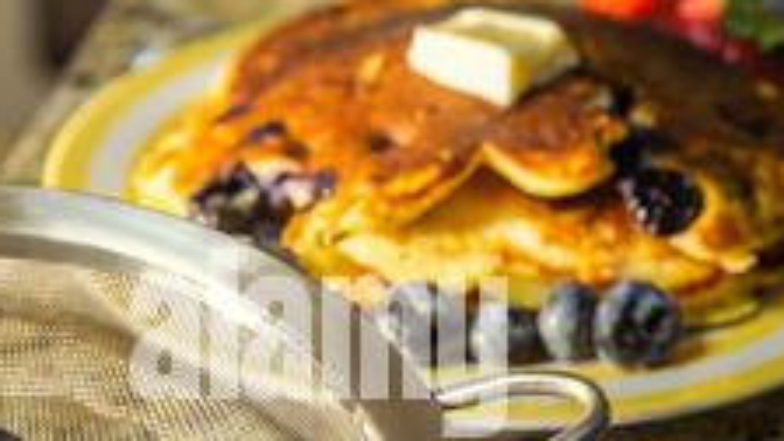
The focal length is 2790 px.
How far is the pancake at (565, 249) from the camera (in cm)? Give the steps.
Edge pixels: (324, 269), (752, 281)
Actual size: about 8.2 cm
Apparent size = sqrt((752 - 324)^2 + (281 - 269)^2) = 428 px
Depth = focal length * actual size / apparent size = 2790 * 8.2 / 428 = 53.5 cm
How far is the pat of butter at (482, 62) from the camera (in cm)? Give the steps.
Edge pixels: (413, 30), (580, 62)
Actual size: about 3.4 cm
Apparent size = sqrt((580 - 413)^2 + (62 - 30)^2) = 170 px
Depth = focal length * actual size / apparent size = 2790 * 3.4 / 170 = 55.8 cm
